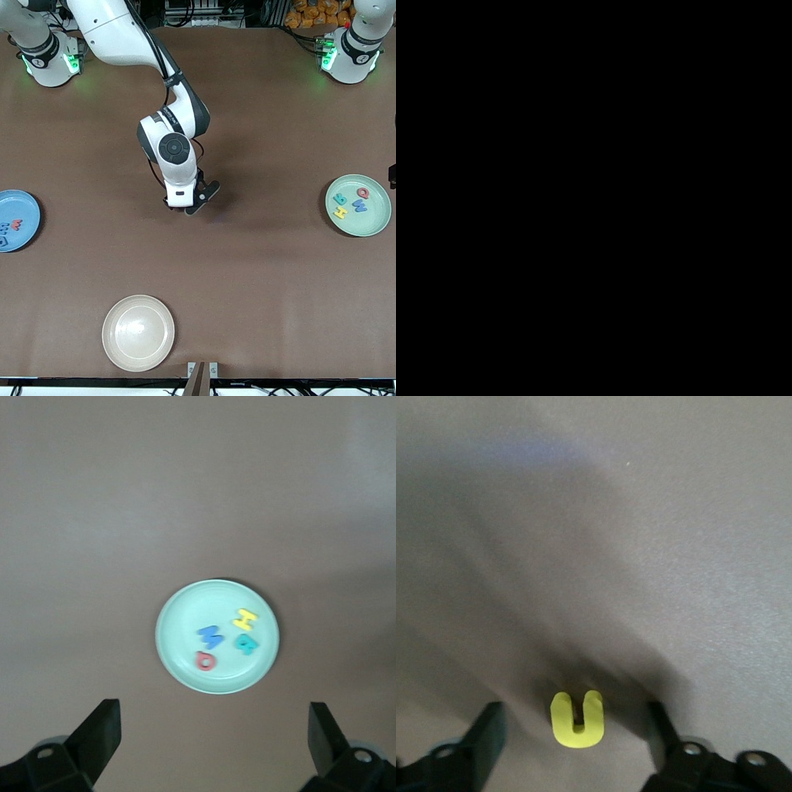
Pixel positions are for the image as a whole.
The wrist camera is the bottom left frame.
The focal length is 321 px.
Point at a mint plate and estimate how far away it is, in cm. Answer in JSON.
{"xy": [182, 623], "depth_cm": 54.5}
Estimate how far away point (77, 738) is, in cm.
11.6
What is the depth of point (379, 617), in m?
0.539
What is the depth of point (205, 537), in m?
0.516
